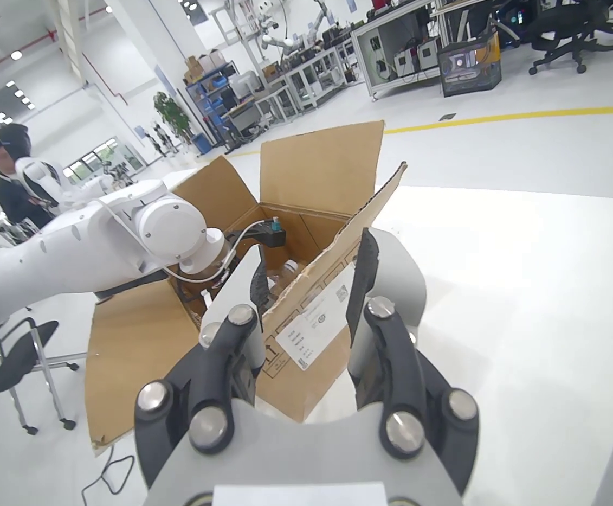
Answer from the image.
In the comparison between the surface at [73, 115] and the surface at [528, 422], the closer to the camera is the surface at [528, 422].
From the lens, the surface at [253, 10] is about 5.06 m away.
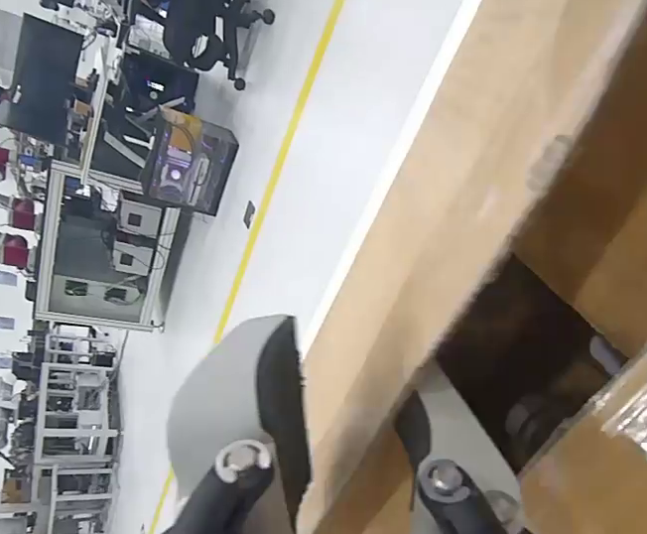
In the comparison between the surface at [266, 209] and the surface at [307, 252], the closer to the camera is the surface at [307, 252].
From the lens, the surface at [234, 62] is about 2.97 m away.
